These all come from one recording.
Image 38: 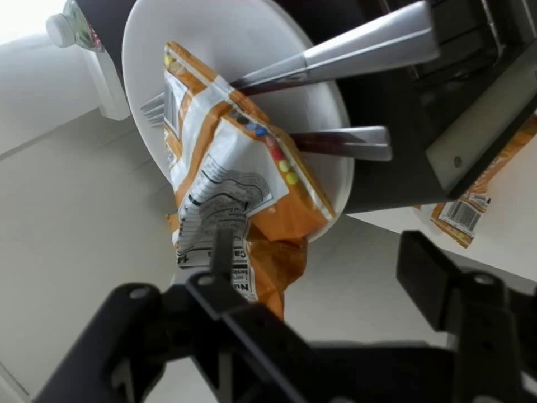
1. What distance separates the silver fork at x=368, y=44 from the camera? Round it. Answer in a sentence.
From the viewpoint of this photo, the silver fork at x=368, y=44 is 16 cm away.
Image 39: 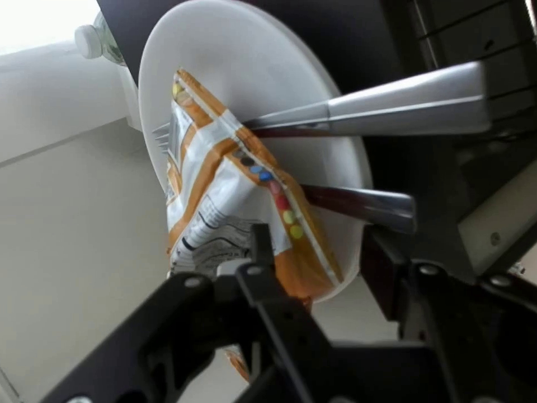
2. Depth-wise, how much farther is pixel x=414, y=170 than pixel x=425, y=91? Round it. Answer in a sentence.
With pixel x=425, y=91 set to zero depth, pixel x=414, y=170 sits at 4 cm.
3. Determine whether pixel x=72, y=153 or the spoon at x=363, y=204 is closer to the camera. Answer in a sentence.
Between pixel x=72, y=153 and the spoon at x=363, y=204, the one more in the foreground is the spoon at x=363, y=204.
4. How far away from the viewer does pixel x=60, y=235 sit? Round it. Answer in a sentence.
The estimated depth of pixel x=60, y=235 from the camera is 74 cm.
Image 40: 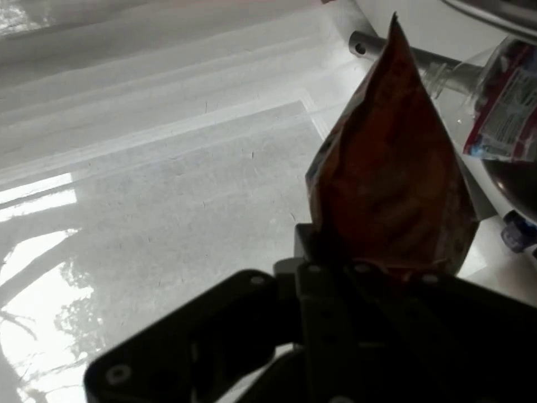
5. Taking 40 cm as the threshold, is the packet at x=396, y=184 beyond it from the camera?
No.
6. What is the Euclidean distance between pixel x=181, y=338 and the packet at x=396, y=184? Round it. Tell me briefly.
Straight-line distance, pixel x=181, y=338 to the packet at x=396, y=184: 10 cm.
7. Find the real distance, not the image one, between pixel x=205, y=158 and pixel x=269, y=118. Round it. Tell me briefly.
The distance separating pixel x=205, y=158 and pixel x=269, y=118 is roughly 10 cm.
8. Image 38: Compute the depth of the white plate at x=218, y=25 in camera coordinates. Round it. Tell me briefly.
The white plate at x=218, y=25 sits 20 cm from the camera.
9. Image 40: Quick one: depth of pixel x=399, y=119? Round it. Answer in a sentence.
The estimated depth of pixel x=399, y=119 from the camera is 16 cm.
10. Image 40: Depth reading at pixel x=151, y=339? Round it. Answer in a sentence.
Seen from the camera, pixel x=151, y=339 lies at a depth of 9 cm.
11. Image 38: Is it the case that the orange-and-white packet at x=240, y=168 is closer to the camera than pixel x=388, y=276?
Yes.
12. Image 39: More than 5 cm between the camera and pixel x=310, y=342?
Yes.
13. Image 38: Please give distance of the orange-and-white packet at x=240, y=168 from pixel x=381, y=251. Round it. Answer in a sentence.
The estimated distance from pixel x=381, y=251 to the orange-and-white packet at x=240, y=168 is 96 cm.
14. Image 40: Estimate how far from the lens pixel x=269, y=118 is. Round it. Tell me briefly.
The depth of pixel x=269, y=118 is 52 cm.
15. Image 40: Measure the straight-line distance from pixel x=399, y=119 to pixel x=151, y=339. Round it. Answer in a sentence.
The segment joining pixel x=399, y=119 and pixel x=151, y=339 has a length of 12 cm.
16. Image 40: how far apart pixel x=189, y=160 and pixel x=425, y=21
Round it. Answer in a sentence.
The vector from pixel x=189, y=160 to pixel x=425, y=21 has a length of 31 cm.
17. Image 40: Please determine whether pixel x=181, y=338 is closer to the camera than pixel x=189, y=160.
Yes.
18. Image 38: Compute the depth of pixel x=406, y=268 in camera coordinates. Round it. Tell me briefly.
In camera coordinates, pixel x=406, y=268 has a depth of 16 cm.
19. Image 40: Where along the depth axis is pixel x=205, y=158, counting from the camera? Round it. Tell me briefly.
The camera sees pixel x=205, y=158 at a depth of 48 cm.
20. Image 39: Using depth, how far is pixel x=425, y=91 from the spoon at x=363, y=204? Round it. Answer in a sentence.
The actual distance between pixel x=425, y=91 and the spoon at x=363, y=204 is close to 5 cm.
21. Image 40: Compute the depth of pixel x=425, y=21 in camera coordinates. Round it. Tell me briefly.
The camera sees pixel x=425, y=21 at a depth of 48 cm.
